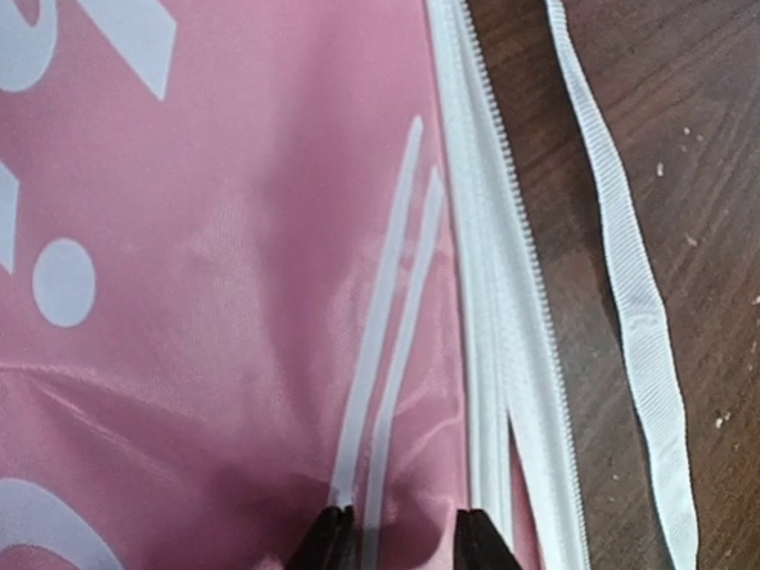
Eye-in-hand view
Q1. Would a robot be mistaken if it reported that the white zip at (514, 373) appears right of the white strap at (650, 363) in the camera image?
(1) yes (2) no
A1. 1

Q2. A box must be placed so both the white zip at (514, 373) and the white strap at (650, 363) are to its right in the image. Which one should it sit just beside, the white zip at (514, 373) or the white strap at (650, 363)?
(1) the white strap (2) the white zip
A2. 2

